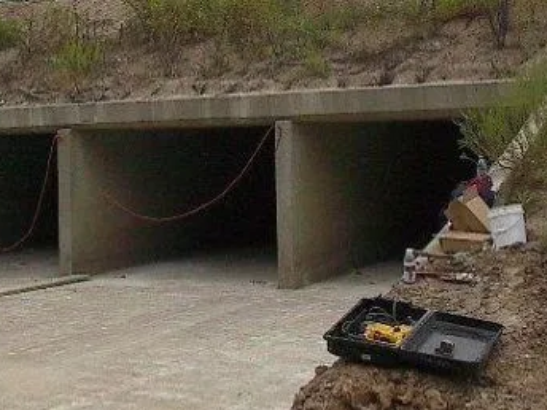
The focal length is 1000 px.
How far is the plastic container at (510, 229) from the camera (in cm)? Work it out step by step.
Edges: (507, 204), (507, 246)
Physical span parallel to the image plane ≈ 28.9 cm
Apparent span = 246 − 204 = 42 px
Depth = focal length × physical span / apparent span = 1000 × 28.9 / 42 = 688.1 cm
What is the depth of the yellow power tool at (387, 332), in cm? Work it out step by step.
Edges: (363, 332), (409, 335)
Physical span parallel to the image plane ≈ 24.5 cm
Apparent span = √((409 − 363)² + (335 − 332)²) = 46 px
Depth = focal length × physical span / apparent span = 1000 × 24.5 / 46 = 532.6 cm
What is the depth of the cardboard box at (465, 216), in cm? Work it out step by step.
Edges: (446, 214), (490, 214)
Physical span parallel to the image plane ≈ 31.2 cm
Apparent span = 490 − 446 = 44 px
Depth = focal length × physical span / apparent span = 1000 × 31.2 / 44 = 709.1 cm
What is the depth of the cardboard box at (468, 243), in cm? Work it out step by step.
Edges: (438, 242), (491, 242)
Physical span parallel to the image plane ≈ 38.0 cm
Apparent span = 491 − 438 = 53 px
Depth = focal length × physical span / apparent span = 1000 × 38.0 / 53 = 717.0 cm
